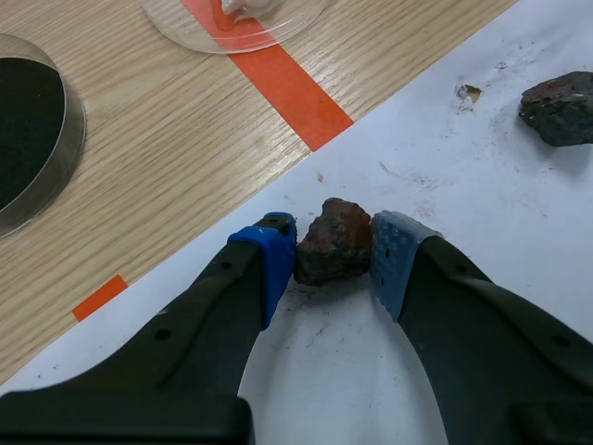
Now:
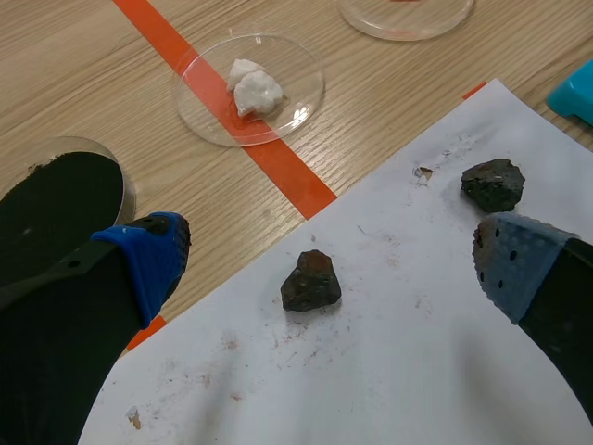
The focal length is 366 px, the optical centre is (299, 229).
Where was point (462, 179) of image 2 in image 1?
[523, 101]
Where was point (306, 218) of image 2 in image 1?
[312, 149]
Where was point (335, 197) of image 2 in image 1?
[352, 122]
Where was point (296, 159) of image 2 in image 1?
[300, 72]
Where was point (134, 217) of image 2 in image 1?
[86, 146]
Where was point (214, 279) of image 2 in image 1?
[190, 228]
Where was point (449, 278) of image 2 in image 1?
[500, 233]
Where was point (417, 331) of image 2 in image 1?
hidden
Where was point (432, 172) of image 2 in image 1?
[480, 93]
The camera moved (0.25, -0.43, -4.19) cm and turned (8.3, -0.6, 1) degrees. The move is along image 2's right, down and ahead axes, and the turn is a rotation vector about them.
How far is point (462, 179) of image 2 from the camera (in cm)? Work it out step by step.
In image 1: (523, 101)
Lens distortion: small
Corrected for the turn = (523, 101) rotated by (-8.3, 0.6, -1) degrees = (518, 154)
Disparity in x = 518 - 462 = 56 px
Pixels from centre = 518 - 299 = 219 px
Depth = (focal length * move right - pixels from centre * move ahead) / disparity = (366 * 0.25 - 219 * (-4.19)) / 56 = (91.5 - (-917.61)) / 56 = 1009.11 / 56 = 18.0 cm
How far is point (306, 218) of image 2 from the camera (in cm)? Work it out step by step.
In image 1: (312, 149)
Lens distortion: small
Corrected for the turn = (312, 149) rotated by (-8.3, 0.6, -1) degrees = (315, 203)
Disparity in y = 203 - 218 = -15 px
Pixels from centre = 203 - 229 = -26 px
Depth = (focal length * move down - pixels from centre * move ahead) / disparity = (366 * (-0.43) - (-26) * (-4.19)) / (-15) = (-157.38 - 108.94) / (-15) = -266.32 / (-15) = 17.8 cm
